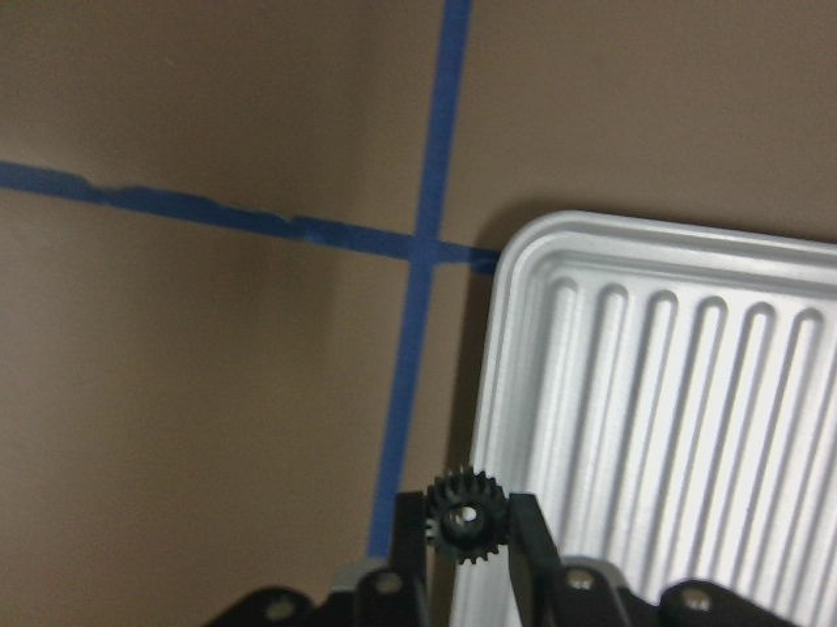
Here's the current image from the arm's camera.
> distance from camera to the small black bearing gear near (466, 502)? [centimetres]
15.1 cm.
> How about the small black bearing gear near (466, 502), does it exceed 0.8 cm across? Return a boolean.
True
